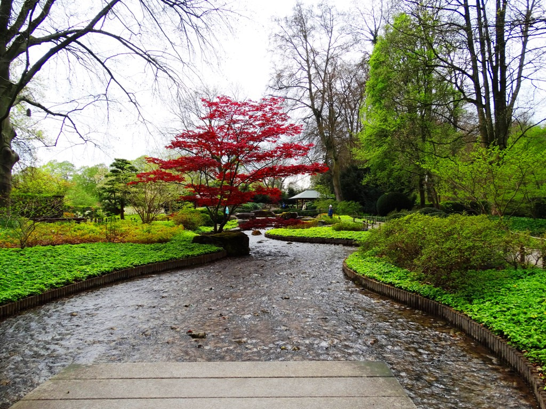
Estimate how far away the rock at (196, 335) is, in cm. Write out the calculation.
Opposite edges: (187, 334), (206, 334)
True span ≈ 20.9 cm
Span in the image = 206 - 187 = 19 px
Focal length ≈ 320 px
Depth = focal length × true span / span in the image = 320 × 20.9 / 19 = 352.0 cm
